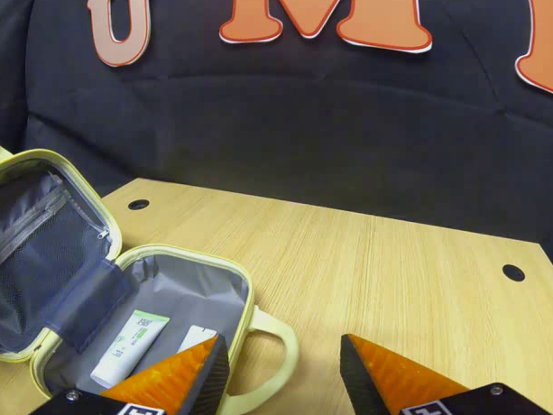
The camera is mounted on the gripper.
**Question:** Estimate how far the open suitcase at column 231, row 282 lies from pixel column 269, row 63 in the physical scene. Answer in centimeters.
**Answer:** 41.6 centimeters

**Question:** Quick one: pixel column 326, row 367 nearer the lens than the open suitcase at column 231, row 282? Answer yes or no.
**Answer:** yes

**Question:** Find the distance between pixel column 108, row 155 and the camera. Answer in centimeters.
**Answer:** 71.1 centimeters

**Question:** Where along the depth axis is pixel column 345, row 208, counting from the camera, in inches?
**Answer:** 24.9 inches

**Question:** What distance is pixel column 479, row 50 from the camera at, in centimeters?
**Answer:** 32.7 centimeters

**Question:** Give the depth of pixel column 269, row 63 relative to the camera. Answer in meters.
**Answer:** 0.475 meters

